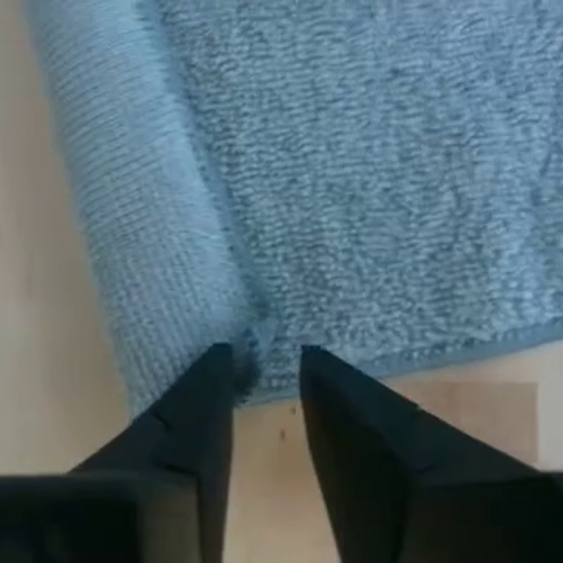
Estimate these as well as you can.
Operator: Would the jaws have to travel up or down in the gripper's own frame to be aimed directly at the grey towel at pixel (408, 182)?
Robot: up
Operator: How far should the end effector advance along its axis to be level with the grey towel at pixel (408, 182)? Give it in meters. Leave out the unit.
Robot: 0.018
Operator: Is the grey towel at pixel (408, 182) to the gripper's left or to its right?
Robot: right
